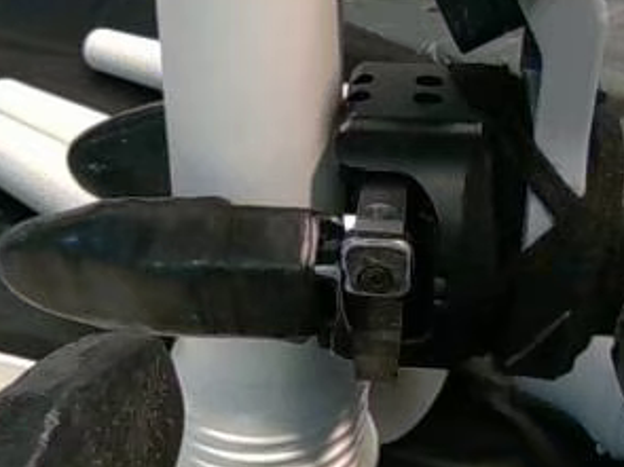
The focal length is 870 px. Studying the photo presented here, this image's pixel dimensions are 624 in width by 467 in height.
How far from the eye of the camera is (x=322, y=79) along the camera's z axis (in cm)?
17.0

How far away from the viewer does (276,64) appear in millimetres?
163

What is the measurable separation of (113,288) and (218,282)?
2.0 cm

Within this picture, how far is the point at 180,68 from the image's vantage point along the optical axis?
164 mm

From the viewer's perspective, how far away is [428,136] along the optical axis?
0.163 m

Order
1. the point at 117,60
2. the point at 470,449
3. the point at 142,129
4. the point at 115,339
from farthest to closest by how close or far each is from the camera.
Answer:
the point at 117,60, the point at 470,449, the point at 142,129, the point at 115,339

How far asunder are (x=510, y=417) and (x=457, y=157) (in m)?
0.139

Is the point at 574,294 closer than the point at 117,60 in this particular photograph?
Yes

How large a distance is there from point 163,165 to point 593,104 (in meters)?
0.095

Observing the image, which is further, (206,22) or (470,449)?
(470,449)

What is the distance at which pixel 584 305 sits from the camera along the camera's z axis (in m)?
0.171

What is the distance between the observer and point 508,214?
16.8cm

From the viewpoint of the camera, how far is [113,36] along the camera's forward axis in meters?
0.459

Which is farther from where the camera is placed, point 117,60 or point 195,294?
point 117,60

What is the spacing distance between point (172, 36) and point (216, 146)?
0.022m

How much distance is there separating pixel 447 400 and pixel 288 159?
0.461ft

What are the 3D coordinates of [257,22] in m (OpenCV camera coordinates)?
(-0.010, -0.039, 0.160)

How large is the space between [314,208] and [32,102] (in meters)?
0.254

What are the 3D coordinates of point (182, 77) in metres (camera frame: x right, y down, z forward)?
(-0.025, -0.030, 0.165)

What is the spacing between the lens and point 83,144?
0.211 m

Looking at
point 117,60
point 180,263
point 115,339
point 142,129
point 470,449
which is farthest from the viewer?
point 117,60

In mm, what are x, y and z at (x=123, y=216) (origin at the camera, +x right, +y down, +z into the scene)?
(-34, -3, 157)

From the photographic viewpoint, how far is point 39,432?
0.236 feet
